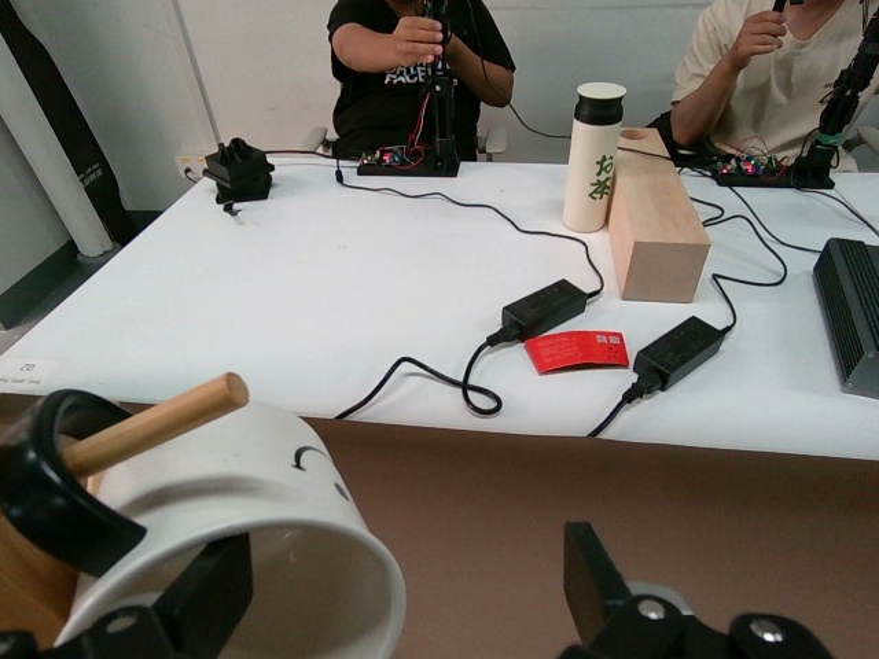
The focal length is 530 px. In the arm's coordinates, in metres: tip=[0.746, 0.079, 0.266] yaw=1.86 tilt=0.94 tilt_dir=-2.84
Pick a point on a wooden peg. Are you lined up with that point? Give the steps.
Wooden peg: pixel (151, 423)
Going straight down, the gripper lands: below the image
Gap right in the image ≈ -0.063 m
Gap up in the image ≈ 0.005 m
Image right, in the arm's axes = (cos(yaw), sin(yaw)) = (cos(1.86), sin(1.86)) = (-0.285, 0.958)
Image up, in the arm's axes = (-sin(yaw), cos(yaw)) = (-0.958, -0.285)
Move = gap right * image right + gap up * image up = -0.063 * (-0.285, 0.958) + 0.005 * (-0.958, -0.285) = (0.013, -0.062) m
Target = tip + move = (0.746, 0.079) + (0.013, -0.062) = (0.759, 0.017) m
Length of the move = sqrt(0.013^2 + (-0.062)^2) = 0.063 m
Lined up (within 0.02 m)? 0.063 >= 0.02, so no
